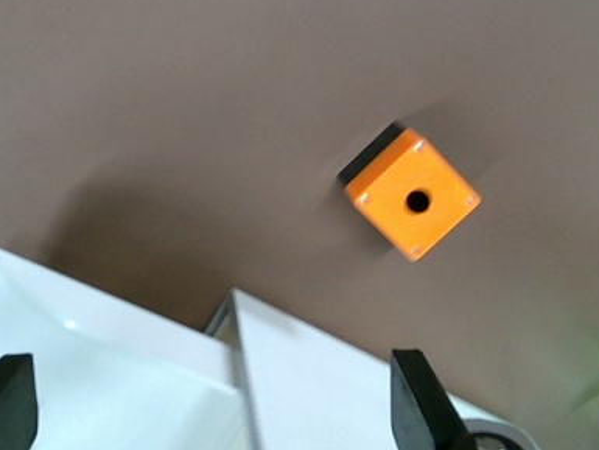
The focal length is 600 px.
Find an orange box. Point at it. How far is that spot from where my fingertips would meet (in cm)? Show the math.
Where the fingertips would meet: at (212, 362), depth ≈ 16.4 cm
Orange box: at (399, 182), depth ≈ 47.3 cm
Ahead = object depth - fingertip depth = 47.3 - 16.4 = 30.9 cm
Right of the fingertips ≈ 12.6 cm
Down from the fingertips ≈ -2.8 cm
Straight-line distance = √(ahead² + right² + down²) = √(30.9² + 12.6² + (-2.8)²) = 33.5 cm
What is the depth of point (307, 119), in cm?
51.7
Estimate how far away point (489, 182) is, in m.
0.55
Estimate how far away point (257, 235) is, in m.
0.54
